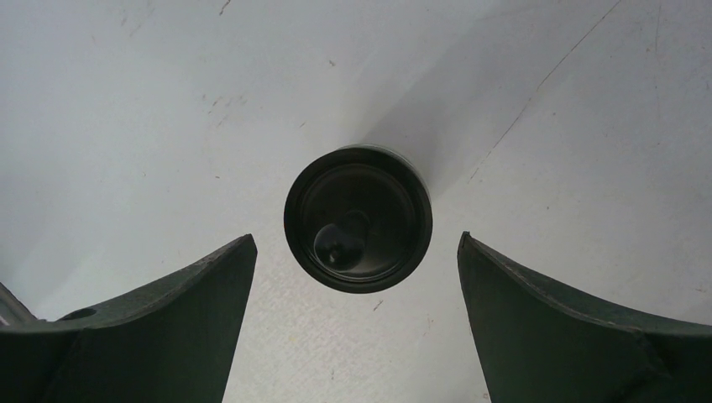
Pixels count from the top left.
How far should the hand move laterally to line up with the tiny dark jar in millimeters? -> right 1
How far forward of the tool tip is the tiny dark jar, along the tool axis in millimeters? -> 6
